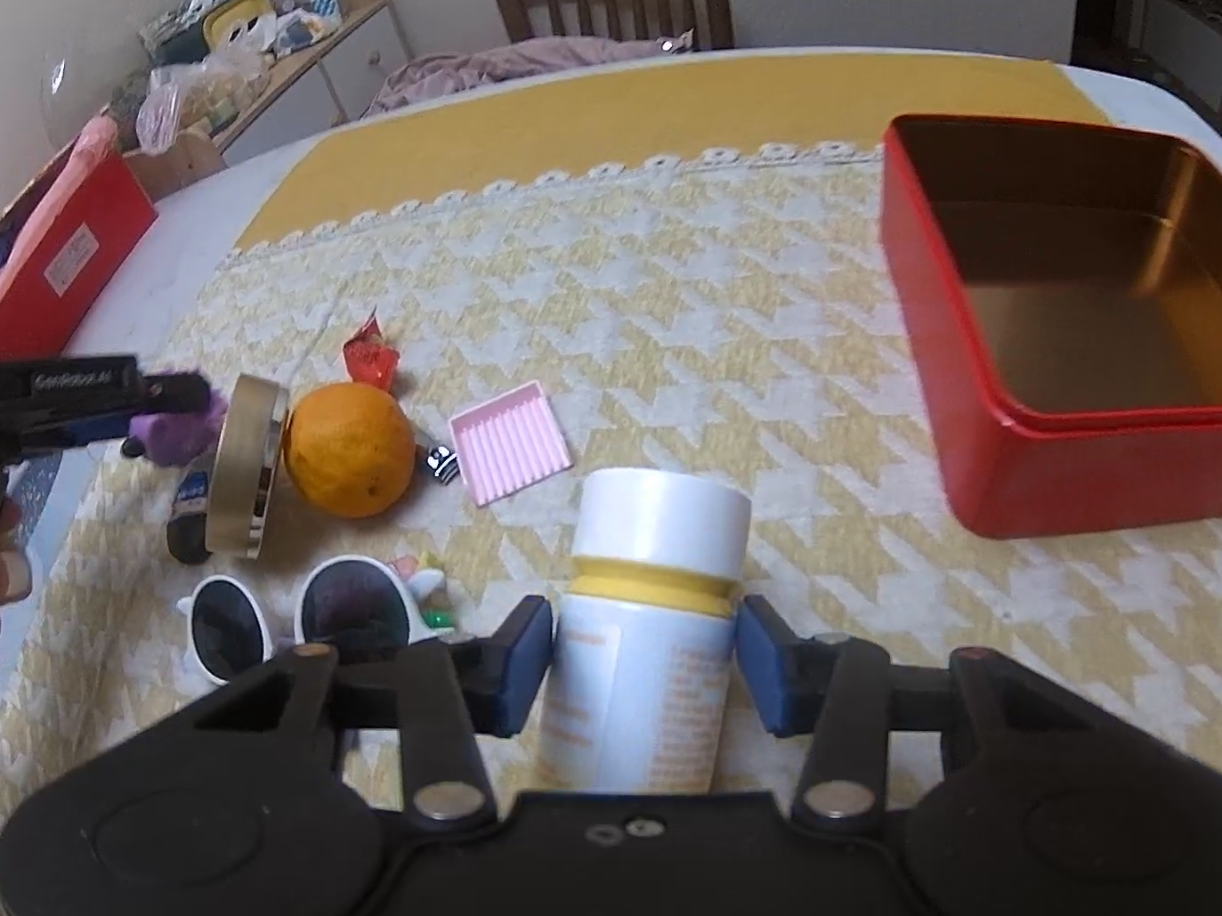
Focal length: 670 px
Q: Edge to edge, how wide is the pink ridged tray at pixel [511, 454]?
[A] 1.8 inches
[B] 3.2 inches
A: A
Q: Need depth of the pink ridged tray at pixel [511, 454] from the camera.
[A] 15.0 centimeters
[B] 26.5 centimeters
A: B
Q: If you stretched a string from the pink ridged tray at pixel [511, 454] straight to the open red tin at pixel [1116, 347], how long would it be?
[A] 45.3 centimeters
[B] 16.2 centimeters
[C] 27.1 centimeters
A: C
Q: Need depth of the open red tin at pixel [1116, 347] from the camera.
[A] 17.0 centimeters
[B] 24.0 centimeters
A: B
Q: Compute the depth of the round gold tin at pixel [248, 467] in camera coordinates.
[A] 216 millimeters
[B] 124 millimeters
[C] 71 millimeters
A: A
